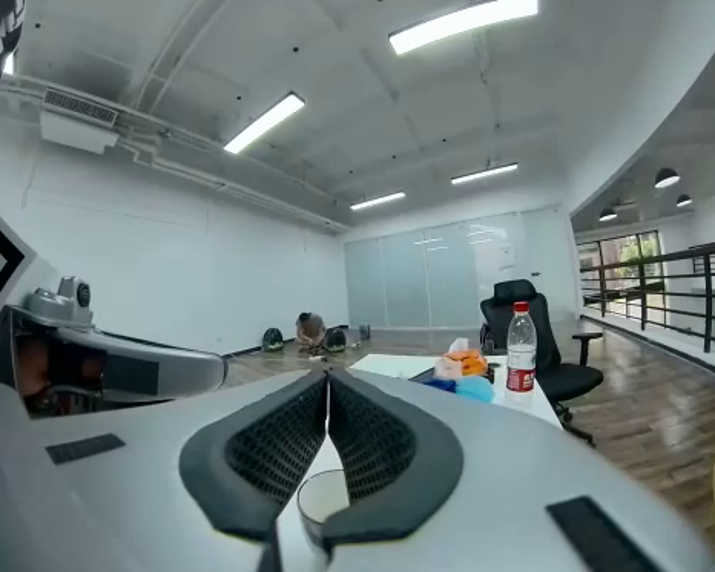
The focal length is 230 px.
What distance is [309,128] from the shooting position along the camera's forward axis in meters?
3.287

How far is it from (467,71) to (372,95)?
1409 millimetres

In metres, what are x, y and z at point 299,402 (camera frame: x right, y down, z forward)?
(-0.022, 0.047, 0.088)

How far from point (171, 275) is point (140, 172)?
5.442ft

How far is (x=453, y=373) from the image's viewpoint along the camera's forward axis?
1.899ft

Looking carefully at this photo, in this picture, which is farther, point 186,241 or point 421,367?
point 186,241

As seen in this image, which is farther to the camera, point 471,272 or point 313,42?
point 471,272

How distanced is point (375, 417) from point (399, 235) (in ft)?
19.134

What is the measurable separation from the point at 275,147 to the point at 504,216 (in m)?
4.962

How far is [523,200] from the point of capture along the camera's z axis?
14.292 feet

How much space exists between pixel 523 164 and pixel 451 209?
197.0cm

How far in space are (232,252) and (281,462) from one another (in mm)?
4254

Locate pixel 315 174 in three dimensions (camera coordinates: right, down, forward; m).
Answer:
(-0.930, -2.542, 4.811)

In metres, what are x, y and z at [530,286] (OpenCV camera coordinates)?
(1.333, 0.032, 1.616)

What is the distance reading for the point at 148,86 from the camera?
1.459 metres

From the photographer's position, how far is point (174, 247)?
111.16 inches

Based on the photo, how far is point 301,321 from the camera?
4.121 metres

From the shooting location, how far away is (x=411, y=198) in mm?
5559

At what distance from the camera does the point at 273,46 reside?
166.6cm

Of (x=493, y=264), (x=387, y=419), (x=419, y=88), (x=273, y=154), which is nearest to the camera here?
(x=387, y=419)

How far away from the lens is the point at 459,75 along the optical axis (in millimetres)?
2361

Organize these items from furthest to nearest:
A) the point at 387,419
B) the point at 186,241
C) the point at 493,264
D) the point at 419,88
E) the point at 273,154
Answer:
the point at 493,264
the point at 273,154
the point at 186,241
the point at 419,88
the point at 387,419

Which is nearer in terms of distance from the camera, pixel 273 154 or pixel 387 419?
pixel 387 419
